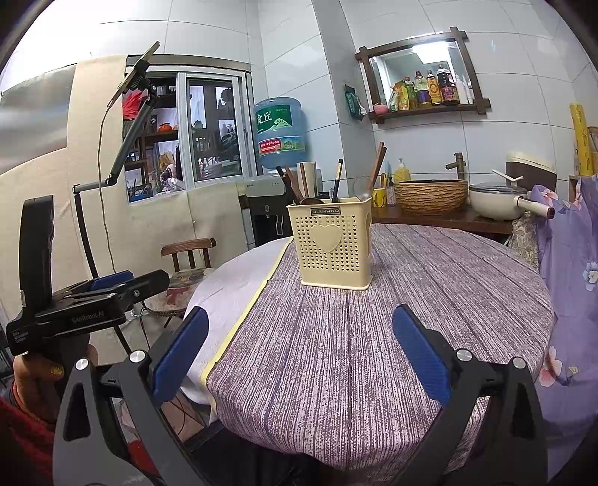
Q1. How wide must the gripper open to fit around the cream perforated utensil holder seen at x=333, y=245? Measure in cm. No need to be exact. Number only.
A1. 13

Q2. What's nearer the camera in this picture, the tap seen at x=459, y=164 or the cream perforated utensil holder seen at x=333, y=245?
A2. cream perforated utensil holder

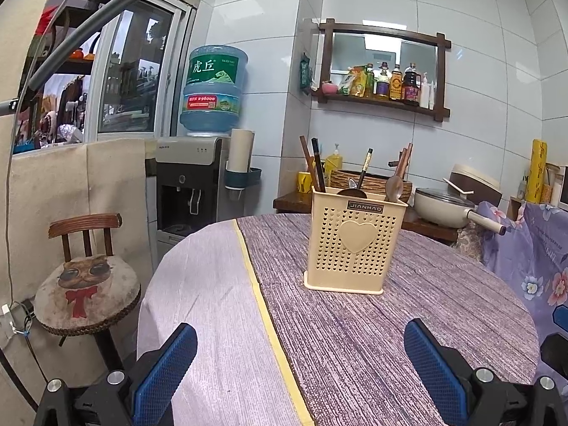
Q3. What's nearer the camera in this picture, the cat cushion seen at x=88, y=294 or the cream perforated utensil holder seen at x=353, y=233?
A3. cream perforated utensil holder

